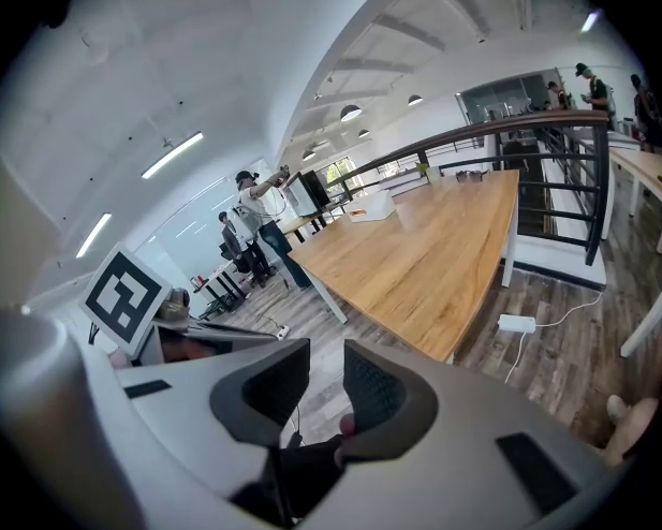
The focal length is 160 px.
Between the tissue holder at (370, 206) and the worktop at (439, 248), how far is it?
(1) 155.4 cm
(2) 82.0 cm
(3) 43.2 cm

3

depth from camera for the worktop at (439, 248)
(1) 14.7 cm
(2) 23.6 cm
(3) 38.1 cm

3

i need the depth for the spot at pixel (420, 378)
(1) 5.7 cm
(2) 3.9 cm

1

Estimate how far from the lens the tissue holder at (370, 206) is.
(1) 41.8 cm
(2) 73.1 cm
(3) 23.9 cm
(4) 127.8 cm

2

